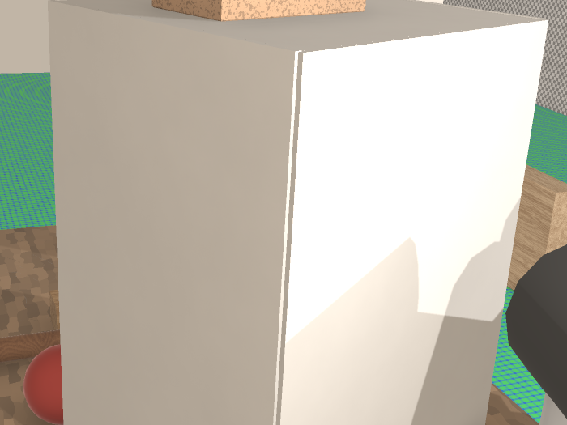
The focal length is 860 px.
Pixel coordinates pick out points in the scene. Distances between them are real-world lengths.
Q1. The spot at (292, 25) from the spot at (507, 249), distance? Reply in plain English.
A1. Taking depth into account, the spot at (292, 25) and the spot at (507, 249) are 28.9 centimetres apart.

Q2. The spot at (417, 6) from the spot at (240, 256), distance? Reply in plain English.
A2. Taking depth into account, the spot at (417, 6) and the spot at (240, 256) are 29.1 centimetres apart.

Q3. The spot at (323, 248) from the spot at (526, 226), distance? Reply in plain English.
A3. Taking depth into account, the spot at (323, 248) and the spot at (526, 226) are 205.7 centimetres apart.

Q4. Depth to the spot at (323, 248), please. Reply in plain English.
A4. The range from the camera to the spot at (323, 248) is 51.3 centimetres.

